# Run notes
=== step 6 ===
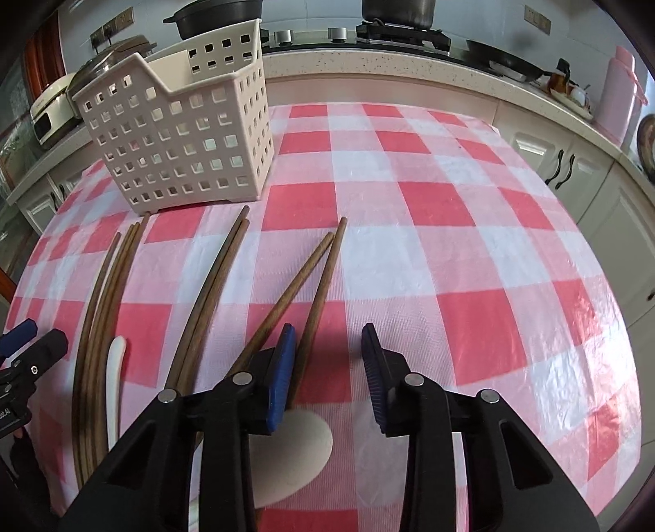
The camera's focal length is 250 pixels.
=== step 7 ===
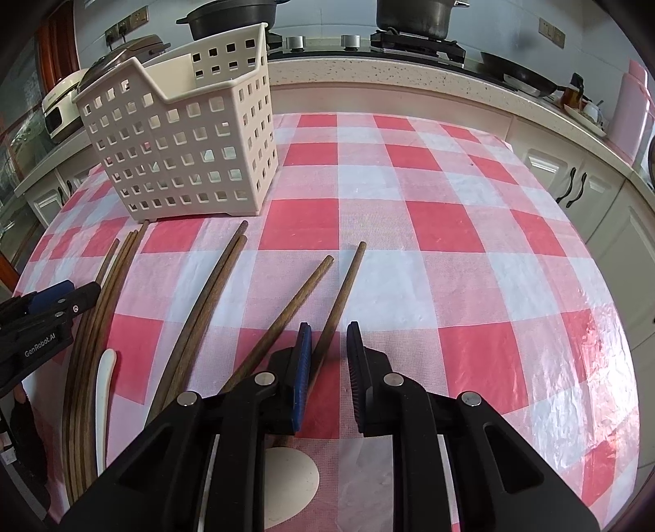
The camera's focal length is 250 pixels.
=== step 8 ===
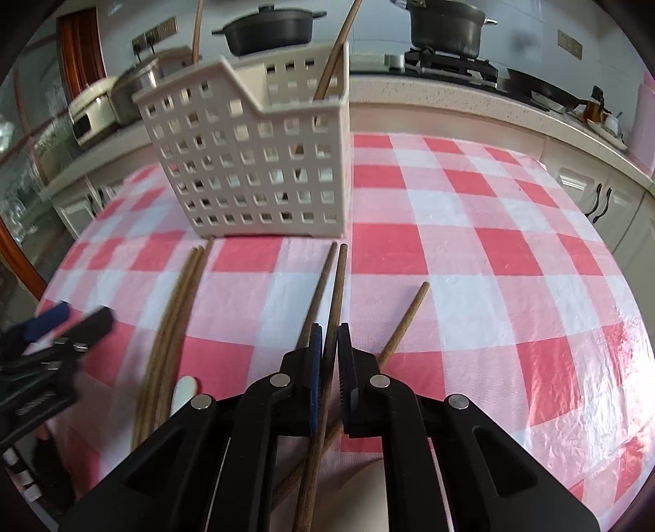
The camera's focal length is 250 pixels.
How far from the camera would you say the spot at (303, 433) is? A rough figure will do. 0.06 m
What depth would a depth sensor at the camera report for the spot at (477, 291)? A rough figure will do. 0.16 m
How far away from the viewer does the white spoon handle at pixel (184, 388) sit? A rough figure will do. 0.12 m
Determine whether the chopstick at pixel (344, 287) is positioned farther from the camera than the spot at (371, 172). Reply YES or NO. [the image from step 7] NO
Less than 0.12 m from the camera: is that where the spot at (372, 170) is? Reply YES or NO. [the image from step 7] NO
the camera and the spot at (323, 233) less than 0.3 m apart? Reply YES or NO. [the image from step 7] YES
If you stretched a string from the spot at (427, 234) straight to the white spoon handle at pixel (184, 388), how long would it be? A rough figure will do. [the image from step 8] 0.21 m
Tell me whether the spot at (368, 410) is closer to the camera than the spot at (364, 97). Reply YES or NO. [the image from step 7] YES
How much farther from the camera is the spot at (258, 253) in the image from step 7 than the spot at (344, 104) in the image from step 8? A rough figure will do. 0.05 m
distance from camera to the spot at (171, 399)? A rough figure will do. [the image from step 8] 0.12 m
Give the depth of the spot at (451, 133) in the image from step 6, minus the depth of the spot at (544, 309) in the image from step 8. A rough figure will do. 0.15 m
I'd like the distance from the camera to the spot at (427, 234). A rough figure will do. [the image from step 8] 0.20 m
